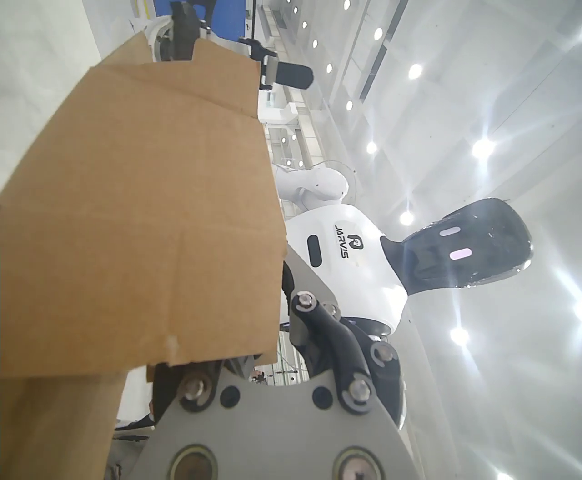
What's the depth of point <488, 265> in this frame? In mm, please. Answer in JSON.
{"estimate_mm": 385}
Which is nearer in depth, point <303, 238> or point <469, 317>? Answer in JSON.
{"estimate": "point <303, 238>"}
point <283, 70> vs point <441, 470>, which is further away
Answer in JSON.
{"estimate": "point <441, 470>"}
Point <420, 444> and point <244, 227>: distance? In mm, please. Answer in JSON.
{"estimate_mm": 5986}
